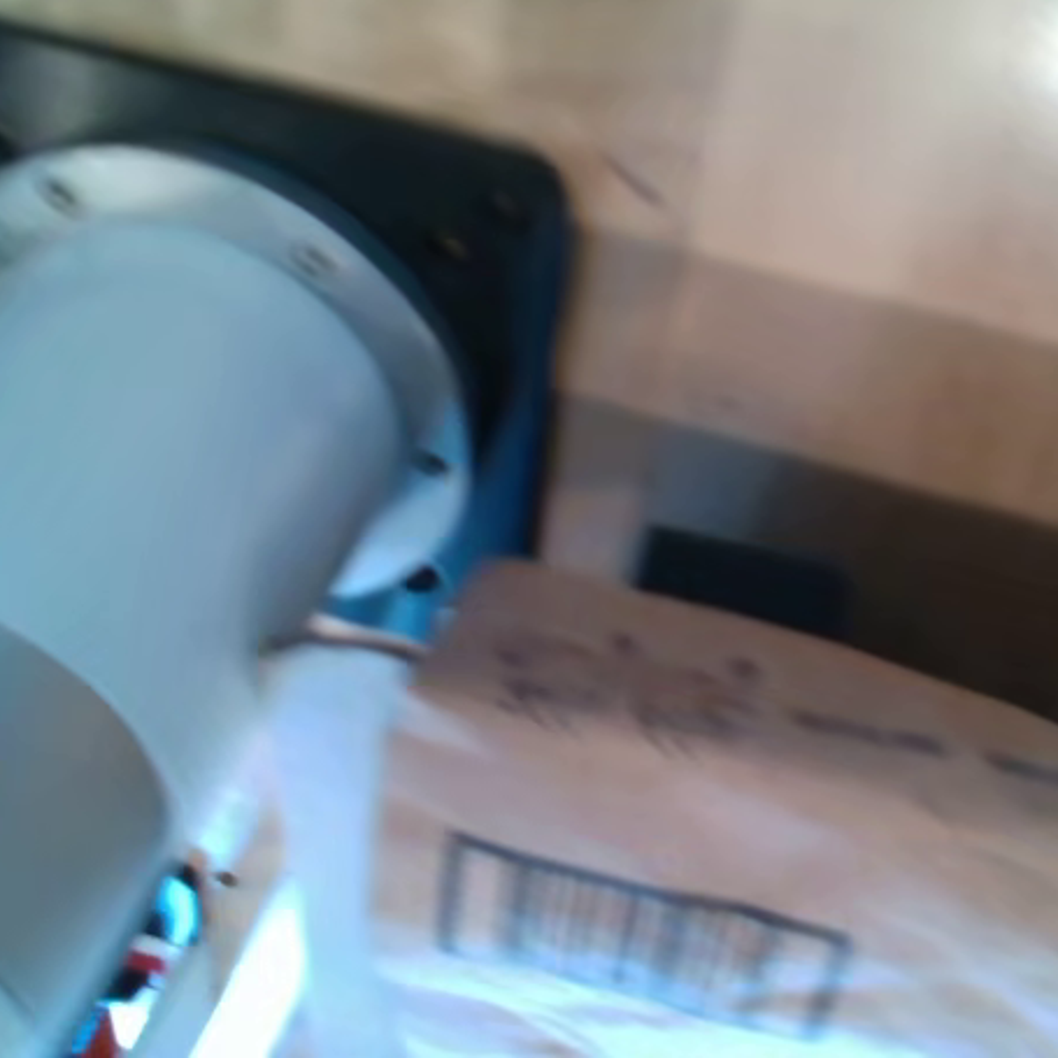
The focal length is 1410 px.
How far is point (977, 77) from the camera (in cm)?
25.2
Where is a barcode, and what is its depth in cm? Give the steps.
Location: (717, 959)
Edges: (443, 891), (841, 990)
Size in the image = sqrt((841 - 443)^2 + (990 - 891)^2) = 410 px
Actual size: about 7.7 cm
Depth = focal length * actual size / size in the image = 1410 * 7.7 / 410 = 26.5 cm
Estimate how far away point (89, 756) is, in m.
0.213
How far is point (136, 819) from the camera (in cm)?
22.1
